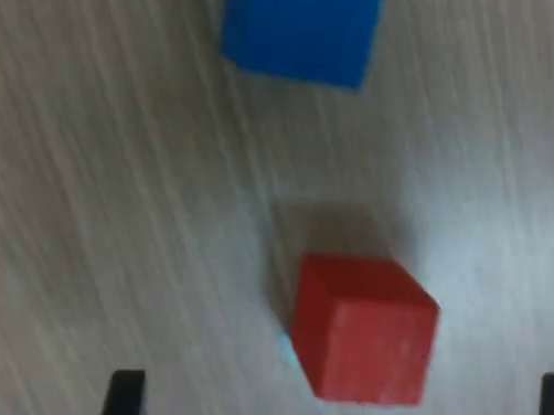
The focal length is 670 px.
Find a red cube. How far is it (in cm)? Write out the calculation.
Position in the image: (363, 329)
Opposite edges: (293, 323), (433, 338)
Size in the image = sqrt((433 - 293)**2 + (338 - 323)**2) = 141 px
Actual size ~ 3.4 cm
Distance from the camera = focal length * actual size / size in the image = 670 * 3.4 / 141 = 16.2 cm
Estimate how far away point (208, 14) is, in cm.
15.2
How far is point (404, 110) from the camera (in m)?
0.16
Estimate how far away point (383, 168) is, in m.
0.17
